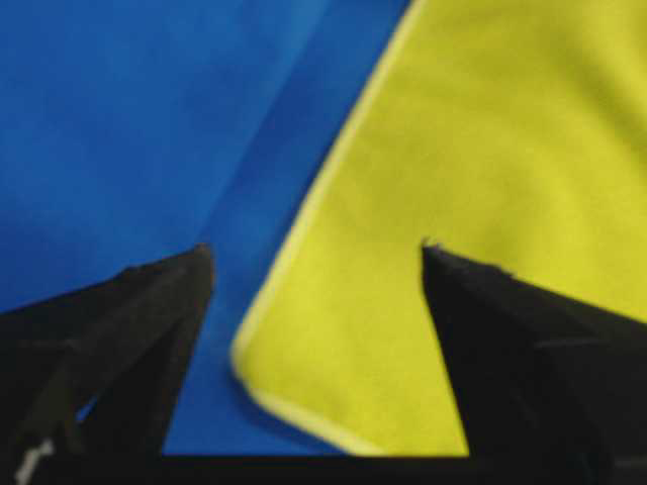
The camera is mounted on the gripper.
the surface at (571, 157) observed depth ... 26.8 centimeters.
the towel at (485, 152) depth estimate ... 26.9 centimeters.
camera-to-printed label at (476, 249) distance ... Can't see any printed label.
